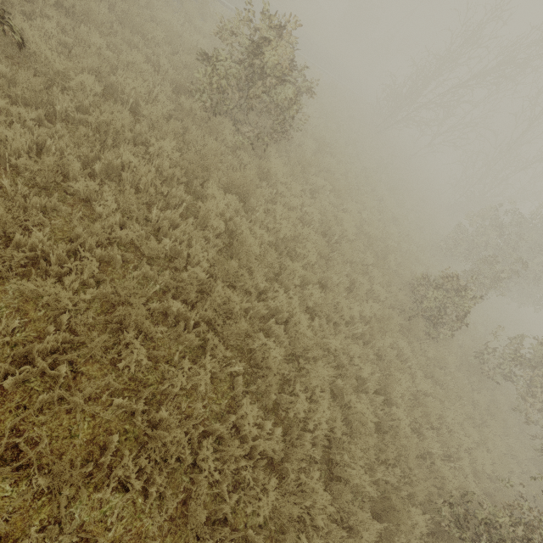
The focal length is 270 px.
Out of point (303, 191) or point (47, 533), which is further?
point (303, 191)

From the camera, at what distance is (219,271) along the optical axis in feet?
16.2

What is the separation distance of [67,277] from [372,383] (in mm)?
6026

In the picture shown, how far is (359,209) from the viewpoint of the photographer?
1127 centimetres

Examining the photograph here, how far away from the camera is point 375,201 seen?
1359 cm

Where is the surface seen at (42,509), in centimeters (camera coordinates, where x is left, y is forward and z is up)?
(215, 256, -224)

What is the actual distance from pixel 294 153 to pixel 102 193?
7.32 meters

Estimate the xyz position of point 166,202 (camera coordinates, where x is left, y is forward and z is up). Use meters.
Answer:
(2.05, 5.32, 1.36)

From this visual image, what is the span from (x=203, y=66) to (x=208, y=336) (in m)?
8.10

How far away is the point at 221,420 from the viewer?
13.0 feet

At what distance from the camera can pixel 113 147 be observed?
502 centimetres

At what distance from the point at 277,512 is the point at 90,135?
21.1ft

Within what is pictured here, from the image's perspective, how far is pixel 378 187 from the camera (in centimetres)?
1456

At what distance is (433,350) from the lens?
8.36m

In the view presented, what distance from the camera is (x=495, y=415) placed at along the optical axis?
9422 mm

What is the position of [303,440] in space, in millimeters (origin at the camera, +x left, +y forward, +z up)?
(-493, 4211, -2625)

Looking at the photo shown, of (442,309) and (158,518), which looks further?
(442,309)

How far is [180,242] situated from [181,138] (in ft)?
8.19

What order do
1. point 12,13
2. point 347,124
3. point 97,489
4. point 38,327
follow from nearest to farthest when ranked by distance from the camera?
1. point 97,489
2. point 38,327
3. point 12,13
4. point 347,124

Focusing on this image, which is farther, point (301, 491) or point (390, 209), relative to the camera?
point (390, 209)

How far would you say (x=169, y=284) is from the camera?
425 centimetres

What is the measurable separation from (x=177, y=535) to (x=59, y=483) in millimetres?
1463

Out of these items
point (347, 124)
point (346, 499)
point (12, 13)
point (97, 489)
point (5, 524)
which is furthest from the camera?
point (347, 124)
